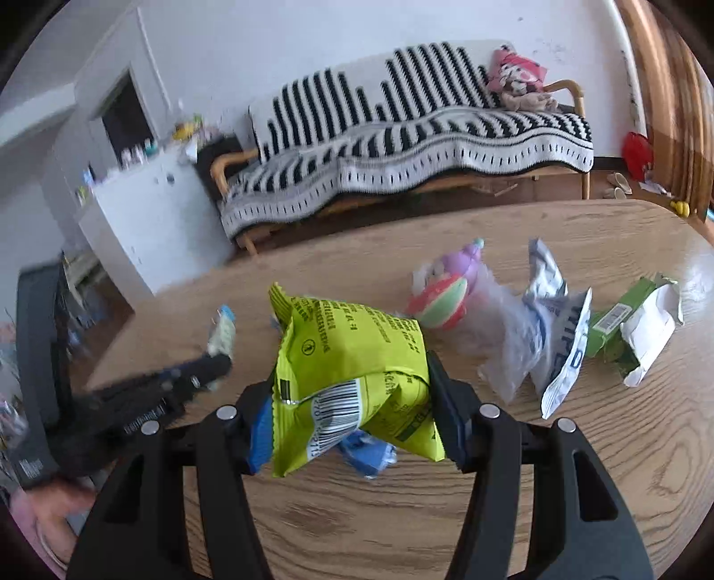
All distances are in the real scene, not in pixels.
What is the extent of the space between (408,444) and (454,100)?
1518 mm

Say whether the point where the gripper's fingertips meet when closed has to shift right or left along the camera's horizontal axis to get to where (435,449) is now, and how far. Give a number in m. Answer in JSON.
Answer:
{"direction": "right", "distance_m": 0.030}

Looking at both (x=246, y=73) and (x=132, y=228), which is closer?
(x=132, y=228)

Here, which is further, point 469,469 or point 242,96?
point 242,96

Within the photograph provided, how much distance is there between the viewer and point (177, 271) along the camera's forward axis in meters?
1.271

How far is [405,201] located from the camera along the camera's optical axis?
1456 mm

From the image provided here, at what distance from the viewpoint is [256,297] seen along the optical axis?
0.369m

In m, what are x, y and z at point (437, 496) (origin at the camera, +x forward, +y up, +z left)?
(0.128, -0.125, -0.048)

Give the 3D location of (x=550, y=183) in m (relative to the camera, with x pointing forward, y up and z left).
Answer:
(1.278, 0.668, -1.175)

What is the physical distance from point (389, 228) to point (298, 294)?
0.544 feet

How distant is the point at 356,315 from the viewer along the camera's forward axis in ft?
0.368

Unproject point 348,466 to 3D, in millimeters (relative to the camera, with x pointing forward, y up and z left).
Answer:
(162, -120, 7)

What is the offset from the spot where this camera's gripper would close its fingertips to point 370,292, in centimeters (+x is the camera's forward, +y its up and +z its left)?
(17.1, 3.6, -1.1)

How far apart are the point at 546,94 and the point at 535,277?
1.307 m

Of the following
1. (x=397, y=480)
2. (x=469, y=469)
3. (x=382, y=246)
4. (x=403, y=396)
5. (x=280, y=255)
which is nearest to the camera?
(x=469, y=469)

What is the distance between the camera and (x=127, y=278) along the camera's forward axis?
104.5 centimetres

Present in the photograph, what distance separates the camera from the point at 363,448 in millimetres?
149

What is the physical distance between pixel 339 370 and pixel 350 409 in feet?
0.048

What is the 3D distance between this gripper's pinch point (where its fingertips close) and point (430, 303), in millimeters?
84

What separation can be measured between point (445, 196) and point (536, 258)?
1.411 meters

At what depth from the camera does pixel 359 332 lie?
0.343ft

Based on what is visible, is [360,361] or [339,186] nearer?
[360,361]

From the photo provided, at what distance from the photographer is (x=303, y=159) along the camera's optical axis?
3.373ft

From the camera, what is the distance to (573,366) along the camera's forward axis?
0.131 meters

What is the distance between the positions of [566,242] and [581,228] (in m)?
0.050

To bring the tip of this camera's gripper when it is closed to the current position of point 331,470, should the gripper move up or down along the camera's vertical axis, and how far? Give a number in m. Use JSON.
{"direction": "down", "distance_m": 0.088}

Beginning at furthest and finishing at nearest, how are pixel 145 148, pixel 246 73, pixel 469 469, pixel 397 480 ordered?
pixel 246 73 → pixel 145 148 → pixel 397 480 → pixel 469 469
